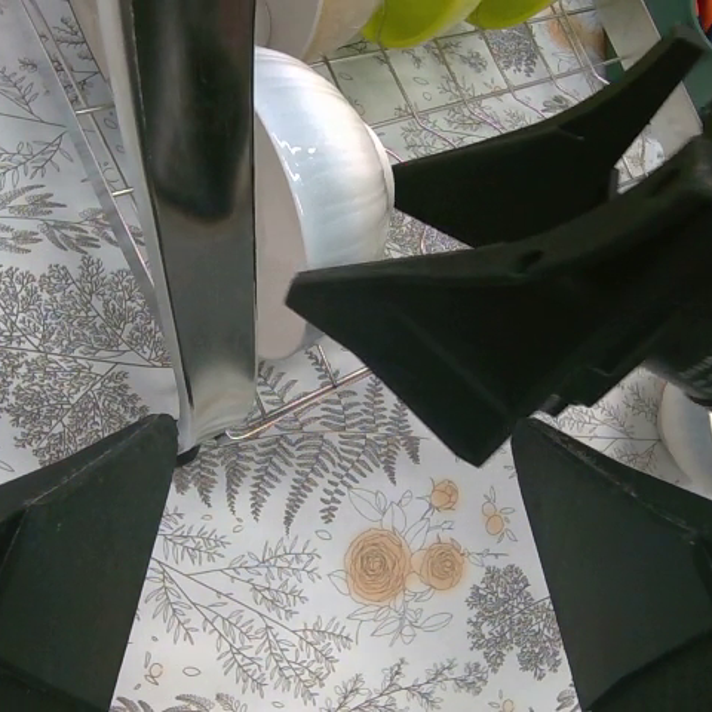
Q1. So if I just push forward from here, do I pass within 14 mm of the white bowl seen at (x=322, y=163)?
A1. No

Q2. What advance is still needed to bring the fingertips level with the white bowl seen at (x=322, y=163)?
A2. 81 mm

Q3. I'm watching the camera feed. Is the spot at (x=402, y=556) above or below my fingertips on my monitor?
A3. Below

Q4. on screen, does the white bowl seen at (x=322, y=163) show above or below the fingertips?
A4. Above

